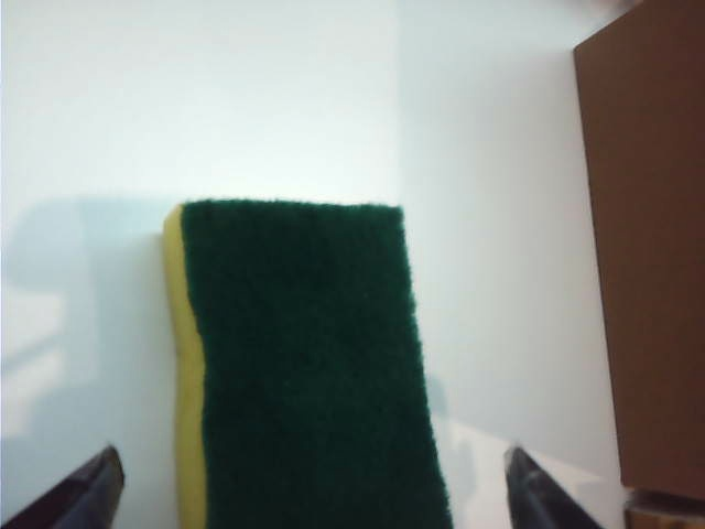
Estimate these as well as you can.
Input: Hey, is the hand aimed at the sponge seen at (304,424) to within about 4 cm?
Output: yes
